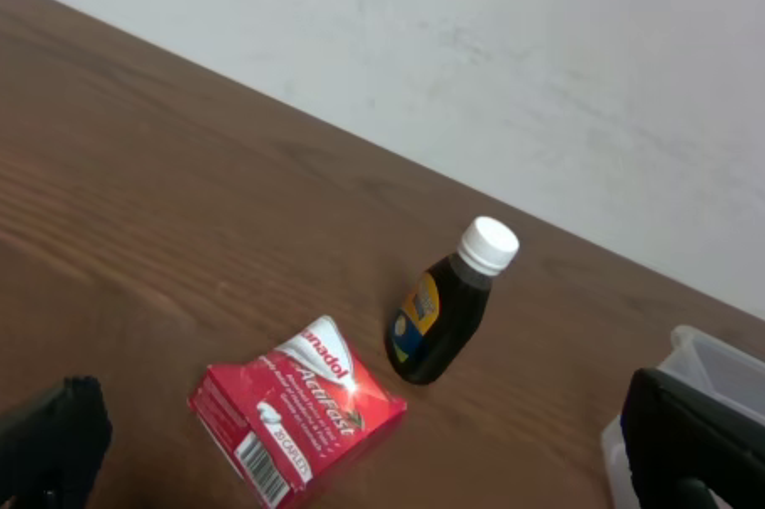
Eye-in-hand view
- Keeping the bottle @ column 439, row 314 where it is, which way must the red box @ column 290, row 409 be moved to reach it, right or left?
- right
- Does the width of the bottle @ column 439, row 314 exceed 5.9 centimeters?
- no
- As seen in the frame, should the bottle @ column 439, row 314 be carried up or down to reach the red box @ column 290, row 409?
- down
